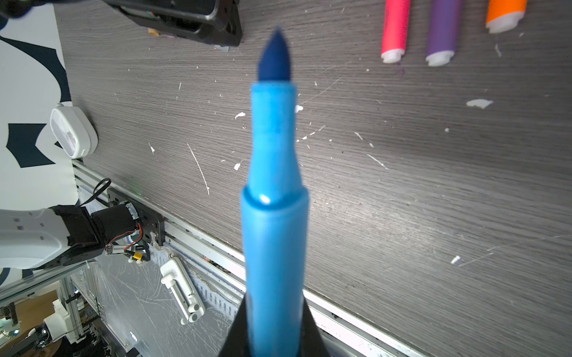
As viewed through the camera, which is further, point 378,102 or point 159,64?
point 159,64

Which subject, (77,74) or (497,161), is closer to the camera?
(497,161)

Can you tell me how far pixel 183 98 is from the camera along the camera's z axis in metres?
0.285

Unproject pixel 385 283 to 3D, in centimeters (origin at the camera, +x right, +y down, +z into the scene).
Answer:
(11.1, 9.6, 19.7)

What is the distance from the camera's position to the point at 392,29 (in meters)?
0.144

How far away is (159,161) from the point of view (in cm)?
34.8

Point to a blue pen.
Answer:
[273, 160]

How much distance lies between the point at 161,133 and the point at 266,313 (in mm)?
347

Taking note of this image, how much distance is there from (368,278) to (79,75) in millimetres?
640

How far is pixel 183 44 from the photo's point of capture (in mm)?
263

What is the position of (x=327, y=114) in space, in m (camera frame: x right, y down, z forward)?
(0.051, -0.059, 0.192)

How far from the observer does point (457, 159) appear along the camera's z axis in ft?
0.495

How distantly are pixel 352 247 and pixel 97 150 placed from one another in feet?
1.873

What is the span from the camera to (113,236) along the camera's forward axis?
37.3 centimetres

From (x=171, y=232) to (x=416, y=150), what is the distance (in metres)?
0.391

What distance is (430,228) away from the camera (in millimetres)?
169

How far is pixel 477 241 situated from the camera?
15.5 cm

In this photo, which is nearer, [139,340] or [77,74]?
[77,74]
